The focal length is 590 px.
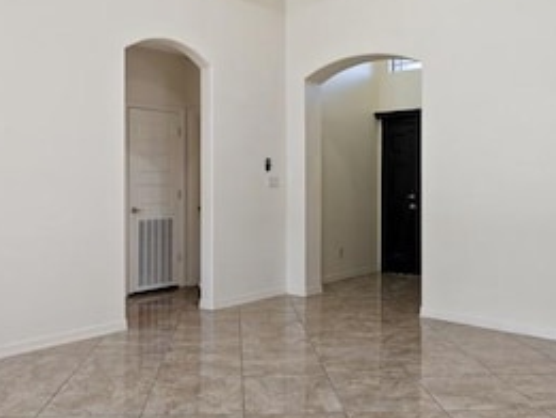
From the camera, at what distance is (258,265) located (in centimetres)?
645

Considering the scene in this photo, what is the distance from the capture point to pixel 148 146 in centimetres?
671

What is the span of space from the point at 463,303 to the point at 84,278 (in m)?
3.37

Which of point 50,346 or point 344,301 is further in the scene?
point 344,301

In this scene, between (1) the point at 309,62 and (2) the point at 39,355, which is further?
(1) the point at 309,62

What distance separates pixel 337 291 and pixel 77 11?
417cm

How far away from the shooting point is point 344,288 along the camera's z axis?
7.12m

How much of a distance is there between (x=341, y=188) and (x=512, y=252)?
2928 mm

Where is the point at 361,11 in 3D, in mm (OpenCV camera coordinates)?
(853, -2051, 6029)

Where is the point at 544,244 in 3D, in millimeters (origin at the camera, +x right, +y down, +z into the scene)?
(2217, 283, 4997)

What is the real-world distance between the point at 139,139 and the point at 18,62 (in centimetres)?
236

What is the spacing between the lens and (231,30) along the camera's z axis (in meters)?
6.01

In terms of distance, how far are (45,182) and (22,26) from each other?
3.91 ft

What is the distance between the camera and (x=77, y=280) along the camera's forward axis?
4768mm

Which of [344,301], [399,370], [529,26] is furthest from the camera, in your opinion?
[344,301]

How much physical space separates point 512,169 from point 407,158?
10.1 feet

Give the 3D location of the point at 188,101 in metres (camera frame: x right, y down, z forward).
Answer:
(-1.11, -1.34, 7.15)

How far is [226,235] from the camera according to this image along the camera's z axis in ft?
19.9

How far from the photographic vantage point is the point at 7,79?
13.9 ft

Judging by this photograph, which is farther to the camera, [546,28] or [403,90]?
[403,90]

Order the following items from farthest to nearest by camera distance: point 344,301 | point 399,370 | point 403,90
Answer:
1. point 403,90
2. point 344,301
3. point 399,370

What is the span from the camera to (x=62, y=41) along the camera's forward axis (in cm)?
458

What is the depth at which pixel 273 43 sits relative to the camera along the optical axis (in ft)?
21.4
